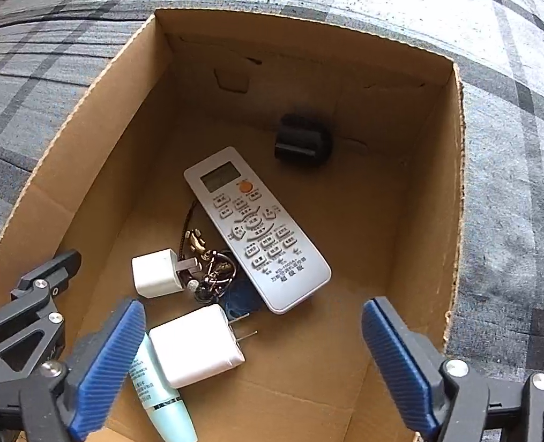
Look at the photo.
Q1. I'd like to know how much farther the point at <267, 422> is than the open cardboard box located at <457, 184> from where the camera is. Answer in inches. Leave out the unit.
A1. 2.1

Q2. For my depth test, please say which of the point at <435, 151> and the point at <44, 117> is the farther object.
A2. point at <44, 117>

Q3. So which is further, the point at <141, 394> or the point at <387, 165>?
A3. point at <387, 165>

Q4. does the point at <419, 295> sit further than 4 inches away from the lens
Yes or no?
A4. Yes

Q5. At what distance from the camera does the point at <303, 178> appear? Answer in inches. Leave out the unit.
A5. 10.4

Q6. How far is the open cardboard box located at <457, 184> located from the point at <419, 295>? Answer in inches. Leave out the unit.
A6. 2.4

